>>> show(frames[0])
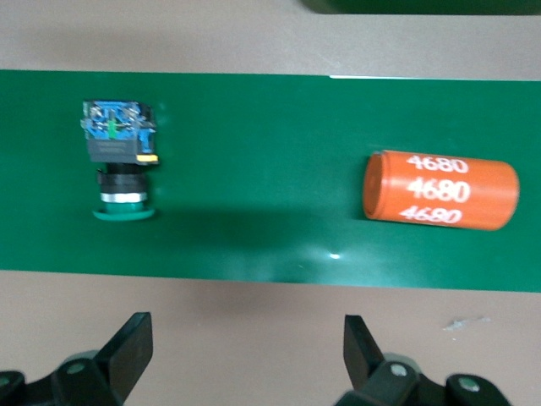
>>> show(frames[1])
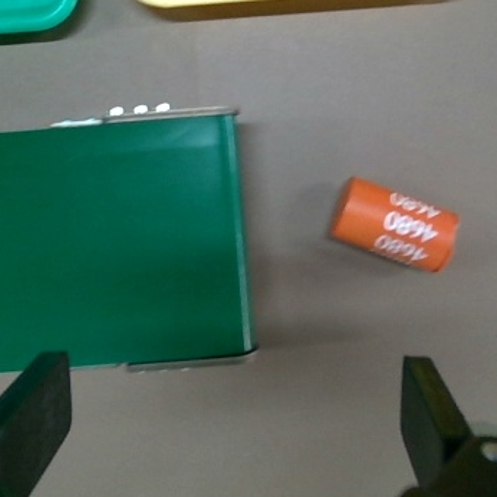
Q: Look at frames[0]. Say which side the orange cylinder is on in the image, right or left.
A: right
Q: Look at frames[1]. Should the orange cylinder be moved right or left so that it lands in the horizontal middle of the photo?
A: left
